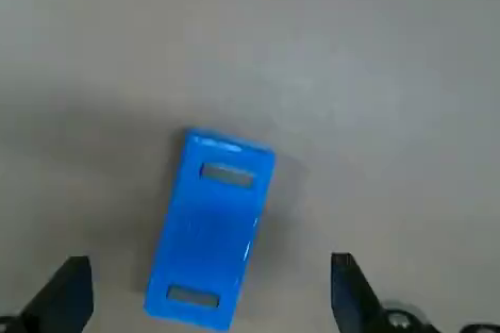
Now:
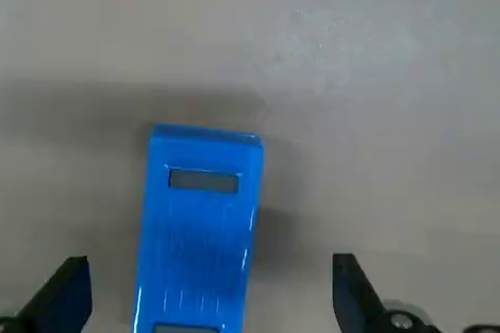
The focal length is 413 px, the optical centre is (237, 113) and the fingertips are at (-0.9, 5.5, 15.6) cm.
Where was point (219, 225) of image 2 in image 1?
[233, 213]
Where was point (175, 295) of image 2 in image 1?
[188, 265]
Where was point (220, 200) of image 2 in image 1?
[237, 193]
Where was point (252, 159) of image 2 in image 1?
[266, 164]
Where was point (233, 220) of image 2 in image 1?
[245, 211]
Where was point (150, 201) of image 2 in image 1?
[180, 188]
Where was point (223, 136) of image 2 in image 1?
[243, 145]
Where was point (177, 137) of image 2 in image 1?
[211, 139]
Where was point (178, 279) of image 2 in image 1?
[193, 253]
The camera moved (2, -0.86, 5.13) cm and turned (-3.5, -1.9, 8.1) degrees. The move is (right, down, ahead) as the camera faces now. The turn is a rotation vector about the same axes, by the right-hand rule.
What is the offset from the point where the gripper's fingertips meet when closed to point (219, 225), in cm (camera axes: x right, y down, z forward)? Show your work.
Match in image 1: (233, 213)
Lens distortion: small
With the camera's turn undone = (233, 213) rotated by (3.5, 1.9, -8.1) degrees = (259, 185)
Disparity in x = 259 - 219 = 40 px
Pixels from centre = 259 - 237 = 22 px
Depth = (focal length · move right - pixels from centre · move ahead) / disparity = (413 · 2 - 22 · 5.13) / 40 = (826 - 112.86) / 40 = 713.14 / 40 = 17.8 cm
Right of the camera = (x - centre x) · depth / focal length = (219 - 237) · 17.8 / 413 = -0.8 cm
Down from the camera = (y - centre y) · depth / focal length = (225 - 113) · 17.8 / 413 = 4.8 cm
Offset = (right, down, depth) - fingertips = (-0.8, 4.8, 17.8) - (-0.9, 5.5, 15.6) = (0.1, -0.7, 2.2) cm
Between the fingers? no
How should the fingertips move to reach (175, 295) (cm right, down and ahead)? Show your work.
Match in image 1: (188, 265)
Lens distortion: small
With the camera's turn undone = (188, 265) rotated by (3.5, 1.9, -8.1) degrees = (222, 241)
Disparity in y = 241 - 295 = -54 px
Pixels from centre = 241 - 113 = 128 px
Depth = (focal length · move down - pixels from centre · move ahead) / disparity = (413 · (-0.86) - 128 · 5.13) / (-54) = (-355.18 - 656.64) / (-54) = -1011.82 / (-54) = 18.7 cm
Right of the camera = (x - centre x) · depth / focal length = (175 - 237) · 18.7 / 413 = -2.8 cm
Down from the camera = (y - centre y) · depth / focal length = (295 - 113) · 18.7 / 413 = 8.2 cm
Offset = (right, down, depth) - fingertips = (-2.8, 8.2, 18.7) - (-0.9, 5.5, 15.6) = (-1.9, 2.7, 3.1) cm
Between the fingers? no
